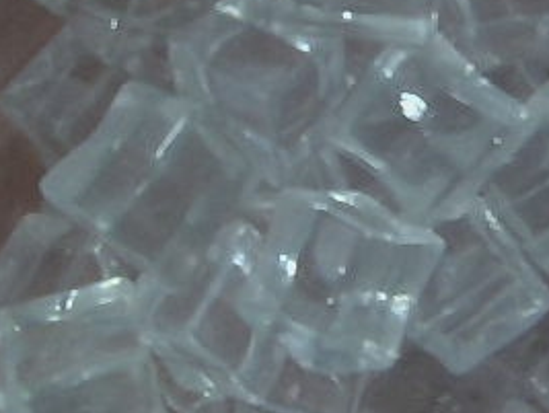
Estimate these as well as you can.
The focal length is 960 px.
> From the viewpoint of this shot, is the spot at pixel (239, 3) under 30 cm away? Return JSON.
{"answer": true}
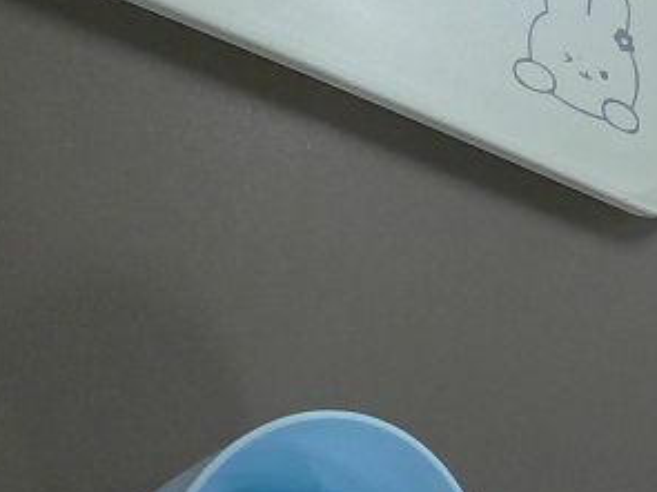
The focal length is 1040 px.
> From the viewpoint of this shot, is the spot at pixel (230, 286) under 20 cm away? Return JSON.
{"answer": false}
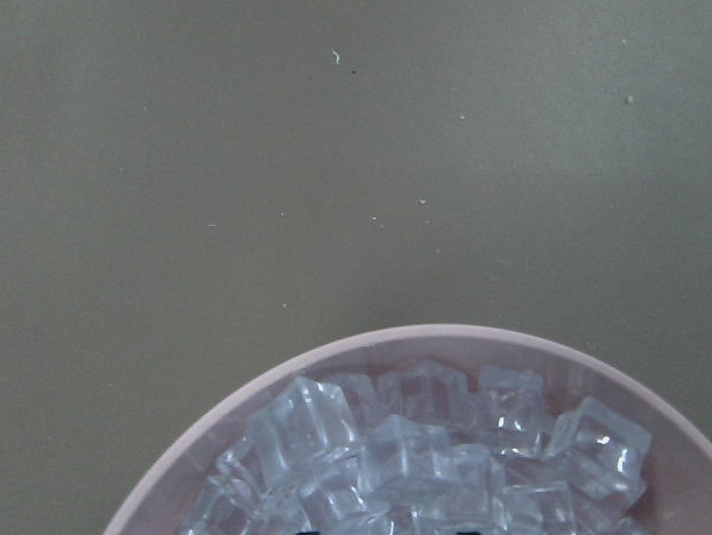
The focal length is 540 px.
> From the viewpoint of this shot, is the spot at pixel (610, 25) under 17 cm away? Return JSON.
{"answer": false}
